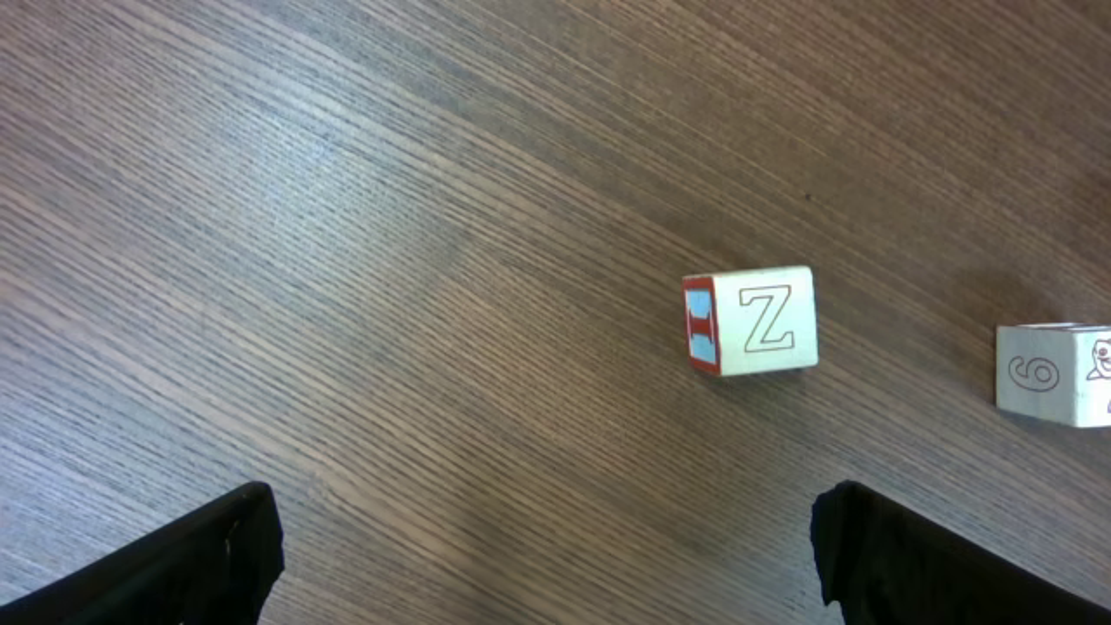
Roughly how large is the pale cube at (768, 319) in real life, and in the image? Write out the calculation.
Actual size ≈ 3.7 cm
Opposite edges: (688, 327), (814, 316)
Apparent size = √((814 - 688)² + (327 - 316)²) = 126 px
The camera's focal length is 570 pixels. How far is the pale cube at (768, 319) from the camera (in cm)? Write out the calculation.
Distance = focal length × actual size / apparent size = 570 × 3.7 / 126 = 16.7 cm
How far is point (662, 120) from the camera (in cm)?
19.0
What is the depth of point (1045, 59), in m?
0.202
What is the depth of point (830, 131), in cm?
19.6
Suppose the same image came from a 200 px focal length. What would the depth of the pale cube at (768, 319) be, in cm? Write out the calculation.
Distance = focal length × actual size / apparent size = 200 × 3.7 / 126 = 5.9 cm
